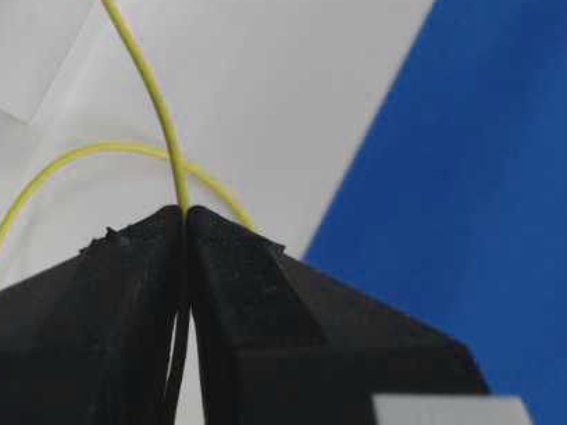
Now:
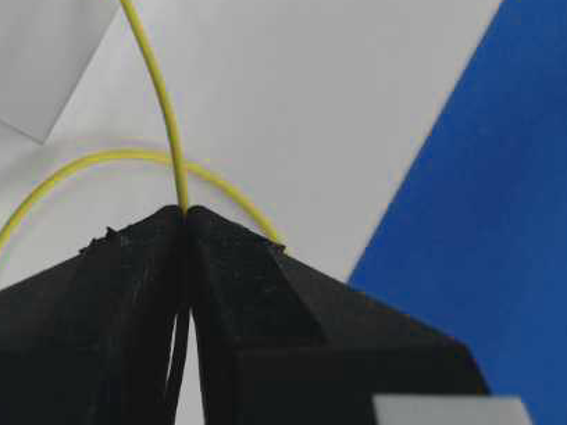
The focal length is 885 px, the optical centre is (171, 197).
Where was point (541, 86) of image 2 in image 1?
[477, 76]
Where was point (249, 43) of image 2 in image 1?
[211, 37]
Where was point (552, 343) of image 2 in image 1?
[494, 309]
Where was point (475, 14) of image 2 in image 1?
[415, 11]
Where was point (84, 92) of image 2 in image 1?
[64, 81]
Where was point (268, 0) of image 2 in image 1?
out of view
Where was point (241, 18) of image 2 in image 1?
[203, 15]
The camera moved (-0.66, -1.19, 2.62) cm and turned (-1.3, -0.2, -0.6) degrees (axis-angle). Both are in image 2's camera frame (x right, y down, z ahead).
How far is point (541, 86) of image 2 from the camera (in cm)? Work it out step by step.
Match in image 1: (477, 76)
Lens distortion: small
Without the rotation = (477, 76) rotated by (1.3, 0.2, 0.6) degrees = (483, 59)
Parallax in x = 483 - 541 = -58 px
Pixels from centre = 483 - 171 = 312 px
Depth = (focal length × move right - pixels from centre × move ahead) / parallax = (885 × (-0.66) - 312 × 2.62) / (-58) = (-584.1 - 817.44) / (-58) = -1401.54 / (-58) = 24.2 cm
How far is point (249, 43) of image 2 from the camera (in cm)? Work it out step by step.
Match in image 1: (211, 37)
Lens distortion: small
Without the rotation = (211, 37) rotated by (1.3, 0.2, 0.6) degrees = (216, 17)
Parallax in x = 216 - 249 = -33 px
Pixels from centre = 216 - 171 = 45 px
Depth = (focal length × move right - pixels from centre × move ahead) / parallax = (885 × (-0.66) - 45 × 2.62) / (-33) = (-584.1 - 117.9) / (-33) = -702 / (-33) = 21.3 cm
